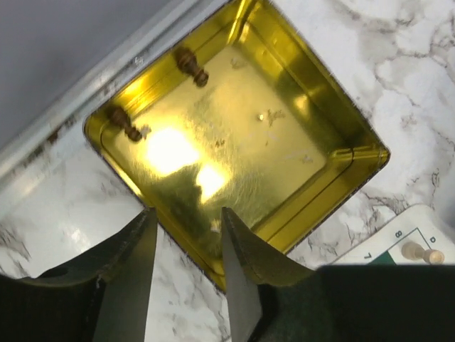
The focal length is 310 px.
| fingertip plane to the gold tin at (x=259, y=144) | 0.12 meters |
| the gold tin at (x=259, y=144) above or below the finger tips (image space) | above |
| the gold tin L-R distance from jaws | right: 0.06 meters |
